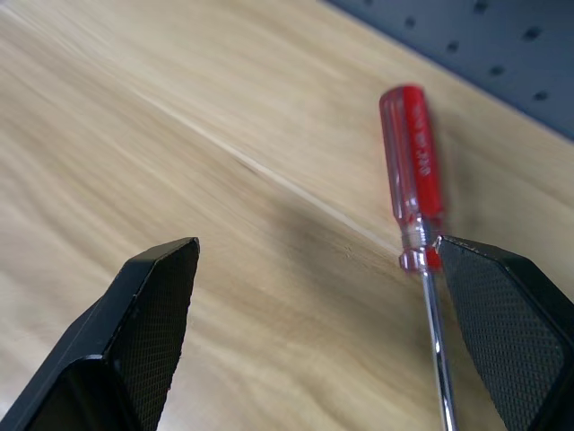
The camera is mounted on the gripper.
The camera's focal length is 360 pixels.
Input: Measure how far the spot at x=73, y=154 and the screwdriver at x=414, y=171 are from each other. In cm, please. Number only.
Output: 15.8
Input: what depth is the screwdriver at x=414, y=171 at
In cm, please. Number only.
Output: 15.7
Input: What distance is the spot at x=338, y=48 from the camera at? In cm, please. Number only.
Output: 18.6
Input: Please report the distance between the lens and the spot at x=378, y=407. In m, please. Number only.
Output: 0.138
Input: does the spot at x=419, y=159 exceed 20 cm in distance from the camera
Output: No
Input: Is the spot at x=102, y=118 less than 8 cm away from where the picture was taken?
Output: No
